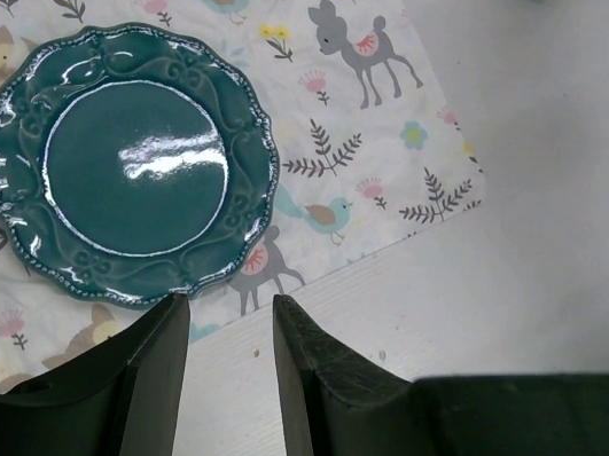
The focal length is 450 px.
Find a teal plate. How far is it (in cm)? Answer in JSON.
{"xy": [131, 155], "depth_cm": 32.8}
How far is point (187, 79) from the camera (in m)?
0.338
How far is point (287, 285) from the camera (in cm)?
35.6
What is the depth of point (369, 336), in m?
0.370
